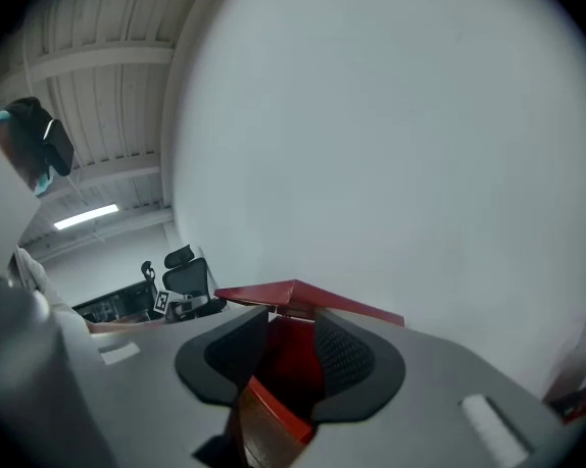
Is the surface at (164, 143) less than 80 centimeters out from the lens? Return a boolean.
False
Looking at this photo, what's the depth of the surface at (191, 206)? Roughly is fine. Tell me briefly.
I'd say 114 centimeters.
Taking 50 centimeters as the threshold, is the surface at (349, 119) beyond it from the camera? Return a boolean.
False
is the camera less than 10 centimeters away from the surface at (391, 131)
Return a boolean.
False
More than 80 centimeters between the camera and the surface at (309, 125)? Return a boolean.
False
